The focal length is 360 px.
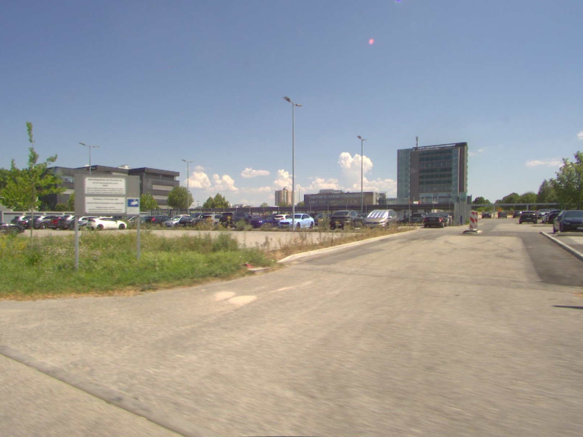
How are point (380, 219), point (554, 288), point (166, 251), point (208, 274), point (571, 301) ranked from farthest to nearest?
point (380, 219) > point (166, 251) > point (208, 274) > point (554, 288) > point (571, 301)

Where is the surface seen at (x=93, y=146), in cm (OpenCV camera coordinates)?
(-2532, -888, 4511)

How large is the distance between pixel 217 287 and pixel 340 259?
511 centimetres

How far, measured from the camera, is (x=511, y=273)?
863 cm

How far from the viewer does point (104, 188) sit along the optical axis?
890 centimetres

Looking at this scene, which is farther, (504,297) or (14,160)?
(14,160)

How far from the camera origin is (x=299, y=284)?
768 centimetres

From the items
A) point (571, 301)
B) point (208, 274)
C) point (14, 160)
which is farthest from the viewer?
point (14, 160)

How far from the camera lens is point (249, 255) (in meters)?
9.84

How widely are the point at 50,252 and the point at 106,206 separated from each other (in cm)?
420

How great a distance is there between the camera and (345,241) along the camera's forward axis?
16.5 meters

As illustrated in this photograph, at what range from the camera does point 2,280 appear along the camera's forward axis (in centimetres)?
798

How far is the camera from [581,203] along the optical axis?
151ft

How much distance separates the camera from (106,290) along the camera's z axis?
740 cm

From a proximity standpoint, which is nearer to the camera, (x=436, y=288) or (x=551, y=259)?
(x=436, y=288)

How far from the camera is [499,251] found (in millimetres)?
13272

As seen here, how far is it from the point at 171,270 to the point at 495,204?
273ft

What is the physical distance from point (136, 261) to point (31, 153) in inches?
284

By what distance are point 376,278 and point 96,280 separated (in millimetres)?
6391

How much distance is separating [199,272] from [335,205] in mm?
38372

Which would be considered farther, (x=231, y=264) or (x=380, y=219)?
(x=380, y=219)

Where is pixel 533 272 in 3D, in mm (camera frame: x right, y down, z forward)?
(5766, 1234, 8713)

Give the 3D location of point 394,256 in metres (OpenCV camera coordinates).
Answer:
(3.34, 1.21, 11.74)
